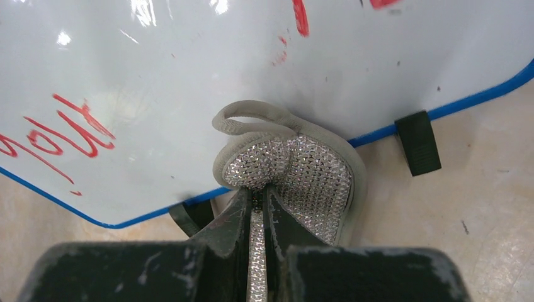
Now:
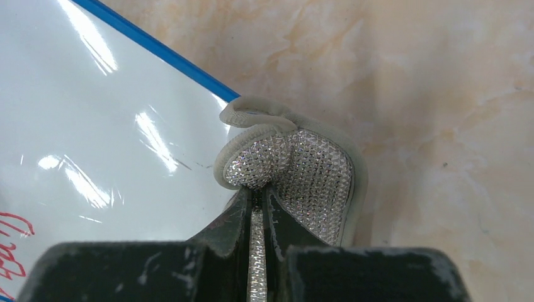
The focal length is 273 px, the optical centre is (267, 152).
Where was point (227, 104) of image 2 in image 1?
moved
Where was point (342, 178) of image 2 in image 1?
moved
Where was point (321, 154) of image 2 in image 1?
moved
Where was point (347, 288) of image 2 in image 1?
on the gripper
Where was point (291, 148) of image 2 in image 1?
moved
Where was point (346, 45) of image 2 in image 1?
out of view
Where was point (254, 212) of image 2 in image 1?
on the gripper
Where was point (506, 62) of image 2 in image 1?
out of view
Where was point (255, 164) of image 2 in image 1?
moved
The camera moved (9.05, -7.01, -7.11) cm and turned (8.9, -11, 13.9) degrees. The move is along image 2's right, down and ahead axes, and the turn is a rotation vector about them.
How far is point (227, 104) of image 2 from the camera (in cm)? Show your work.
In image 1: it moved, so can't triangulate
Estimated depth ≈ 13.5 cm
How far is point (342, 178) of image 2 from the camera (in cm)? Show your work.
In image 1: it moved, so can't triangulate
Estimated depth ≈ 13.5 cm
